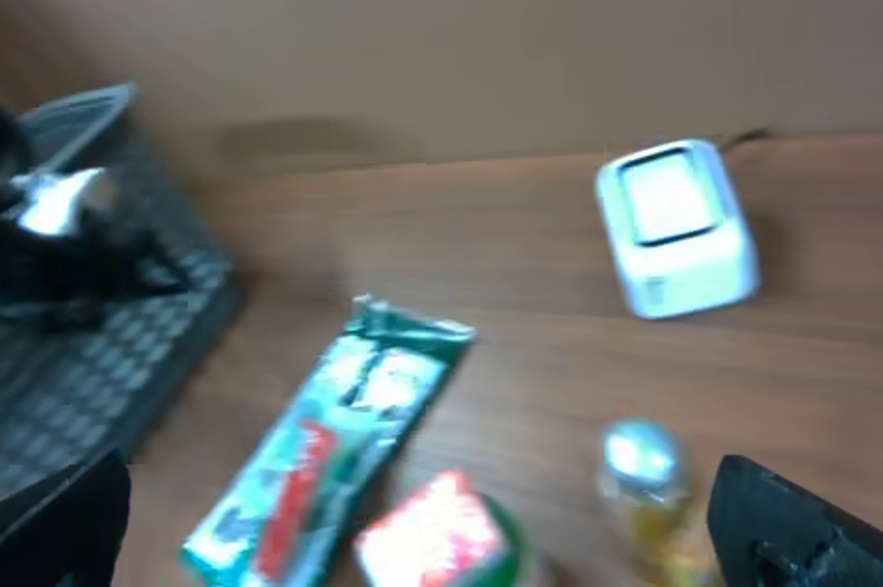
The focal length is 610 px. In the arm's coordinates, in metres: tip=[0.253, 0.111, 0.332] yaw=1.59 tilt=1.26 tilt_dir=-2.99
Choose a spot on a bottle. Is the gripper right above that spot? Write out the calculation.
Bottle: at (651, 487)
Spot straight below the gripper: below the image
Gap right in the image ≈ 0.028 m
Gap up in the image ≈ 0.080 m
Image right, in the arm's axes = (cos(yaw), sin(yaw)) = (cos(1.59), sin(1.59)) = (-0.019, 1.000)
Image up, in the arm's axes = (-sin(yaw), cos(yaw)) = (-1.000, -0.019)
Move = gap right * image right + gap up * image up = 0.028 * (-0.019, 1.000) + 0.080 * (-1.000, -0.019) = (-0.081, 0.026) m
New position = tip + move = (0.253, 0.111) + (-0.081, 0.026) = (0.172, 0.137) m
Distance to move = sqrt((-0.081)^2 + 0.026^2) = 0.085 m
Lined up (within 0.02 m)? 0.085 >= 0.02, so no
